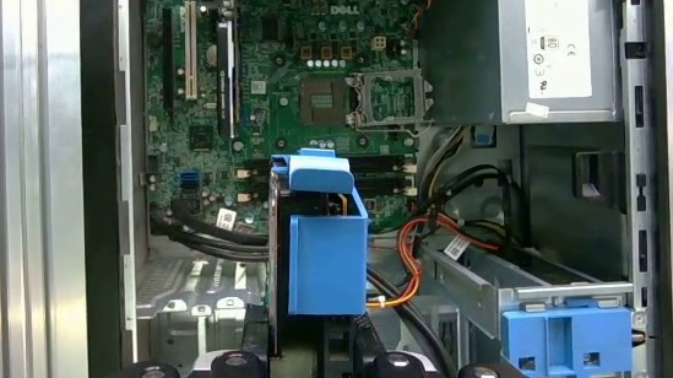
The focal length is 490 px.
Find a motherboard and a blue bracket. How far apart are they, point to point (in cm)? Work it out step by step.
Motherboard: at (262, 70), depth ~ 44.0 cm
Blue bracket: at (576, 345), depth ~ 29.8 cm
Difference across the image ~ 27.5 cm
Depth difference = 44.0 - 29.8 = 14.2 cm
Total distance = sqrt(difference across the image**2 + depth difference**2) = sqrt(27.5**2 + 14.2**2) = 30.9 cm
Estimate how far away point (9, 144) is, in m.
0.441
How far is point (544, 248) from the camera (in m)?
0.424
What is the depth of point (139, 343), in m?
0.289
